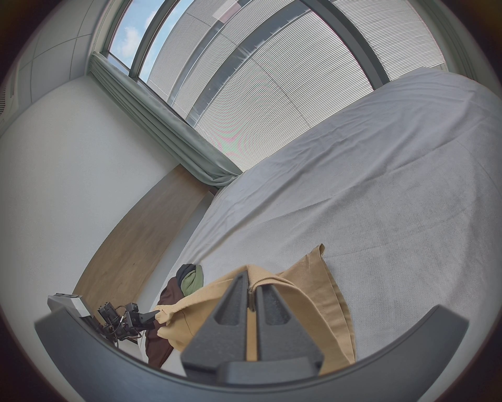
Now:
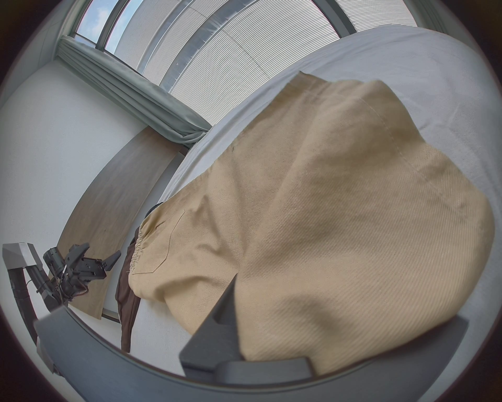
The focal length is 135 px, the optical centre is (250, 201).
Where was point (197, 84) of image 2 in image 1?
[228, 131]
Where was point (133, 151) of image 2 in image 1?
[165, 190]
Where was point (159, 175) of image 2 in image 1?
[188, 215]
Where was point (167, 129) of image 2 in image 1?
[198, 171]
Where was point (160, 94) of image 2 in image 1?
[192, 136]
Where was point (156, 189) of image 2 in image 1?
[185, 229]
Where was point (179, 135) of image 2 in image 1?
[209, 177]
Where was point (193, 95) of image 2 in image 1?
[224, 140]
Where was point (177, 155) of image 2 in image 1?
[206, 194]
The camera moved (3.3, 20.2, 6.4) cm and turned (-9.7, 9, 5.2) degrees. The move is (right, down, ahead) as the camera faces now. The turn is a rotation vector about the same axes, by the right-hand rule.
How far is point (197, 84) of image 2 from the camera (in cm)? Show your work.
Same point in image 1: (228, 131)
Lens distortion: too large to triangulate
Depth ≈ 81.1 cm
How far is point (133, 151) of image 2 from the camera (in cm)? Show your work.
Same point in image 1: (165, 190)
Lens distortion: too large to triangulate
Depth ≈ 80.4 cm
